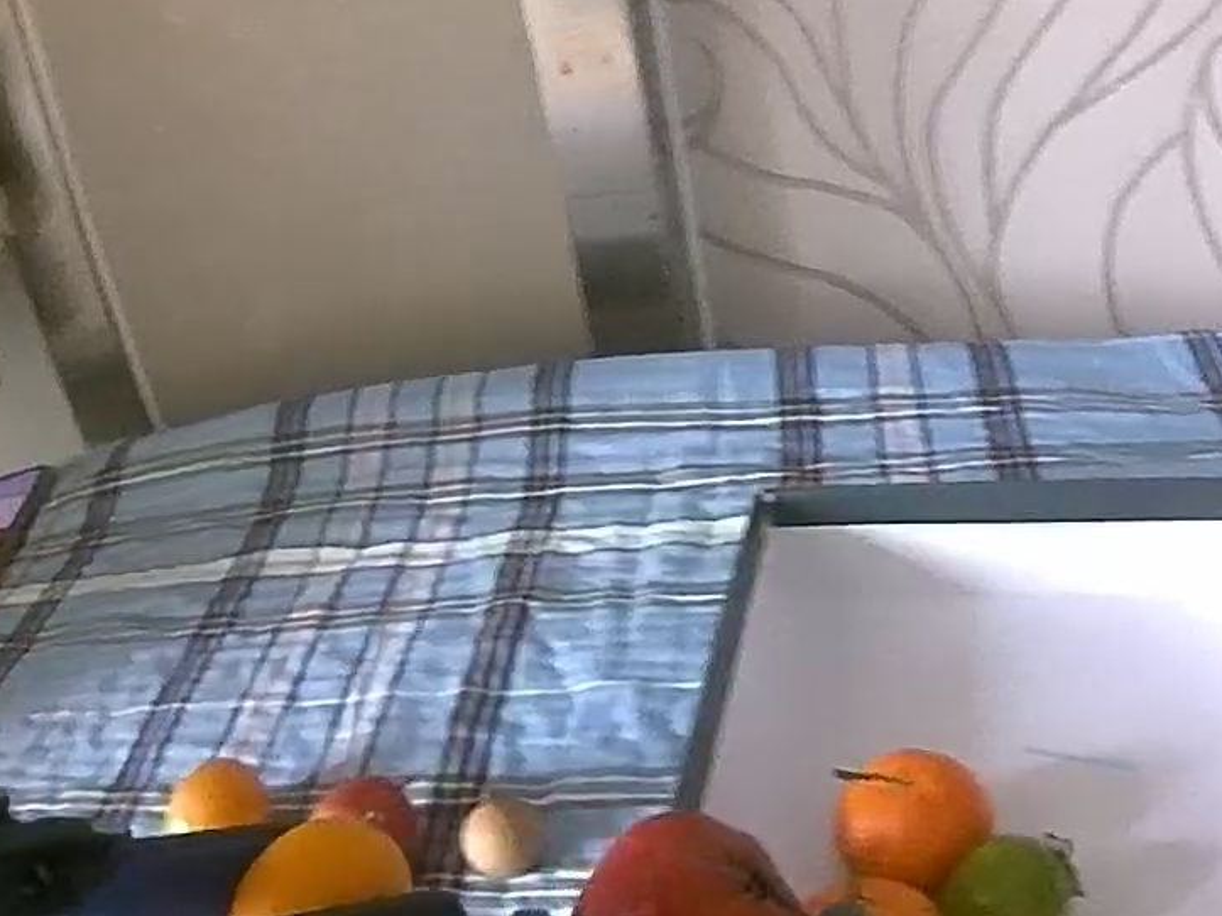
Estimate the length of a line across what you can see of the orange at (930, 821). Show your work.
Real size ≈ 3.9 cm
Edge pixels: (835, 813), (993, 827)
Size in the image = √((993 − 835)² + (827 − 813)²) = 159 px
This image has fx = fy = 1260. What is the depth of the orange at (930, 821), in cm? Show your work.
Depth = focal length × real size / size in the image = 1260 × 3.9 / 159 = 30.9 cm
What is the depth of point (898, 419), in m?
0.513
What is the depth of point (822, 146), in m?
0.632
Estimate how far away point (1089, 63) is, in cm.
58.2
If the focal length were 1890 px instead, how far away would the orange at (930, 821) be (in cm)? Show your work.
Depth = focal length × real size / size in the image = 1890 × 3.9 / 159 = 46.4 cm
